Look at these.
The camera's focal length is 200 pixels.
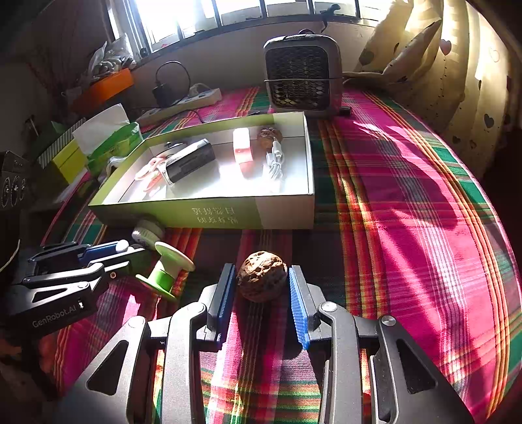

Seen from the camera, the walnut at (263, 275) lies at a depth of 10.7cm.
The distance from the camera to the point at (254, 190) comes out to 18.5cm.
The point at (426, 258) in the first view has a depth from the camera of 11.1cm.
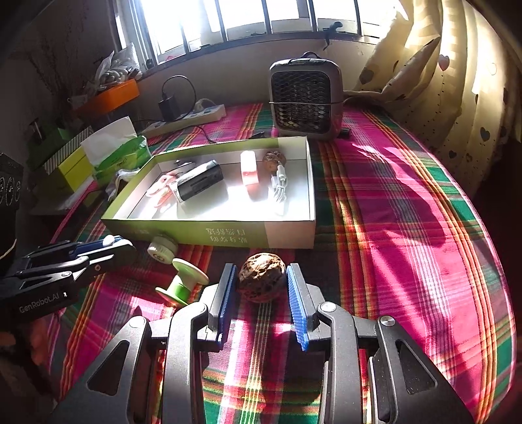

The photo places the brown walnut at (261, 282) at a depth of 10.8cm.
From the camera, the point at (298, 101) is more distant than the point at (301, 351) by 14.8cm.
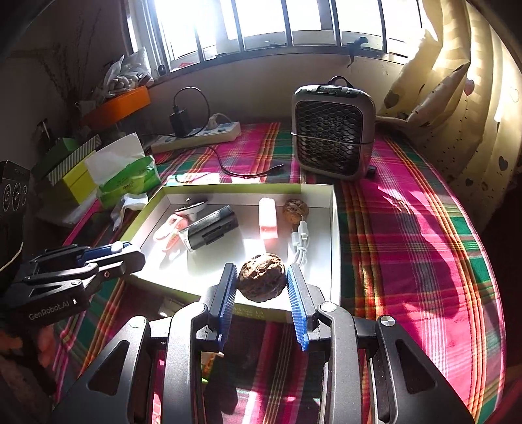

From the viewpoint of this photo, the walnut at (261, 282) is 10.8cm away.
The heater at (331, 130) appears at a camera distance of 23.1cm.
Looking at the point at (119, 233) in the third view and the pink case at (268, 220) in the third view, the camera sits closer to the pink case at (268, 220) in the third view.
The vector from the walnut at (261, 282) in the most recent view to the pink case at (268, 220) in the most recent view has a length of 10.7cm.
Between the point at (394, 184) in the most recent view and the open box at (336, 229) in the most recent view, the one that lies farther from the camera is the point at (394, 184) in the most recent view.
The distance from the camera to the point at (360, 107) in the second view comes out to 42.7cm.
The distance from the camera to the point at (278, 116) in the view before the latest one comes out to 29.5cm.
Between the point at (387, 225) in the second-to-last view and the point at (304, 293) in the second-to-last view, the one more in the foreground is the point at (304, 293) in the second-to-last view.
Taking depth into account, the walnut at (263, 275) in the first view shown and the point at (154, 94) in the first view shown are 56.0cm apart.
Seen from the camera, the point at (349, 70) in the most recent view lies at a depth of 39.8cm.
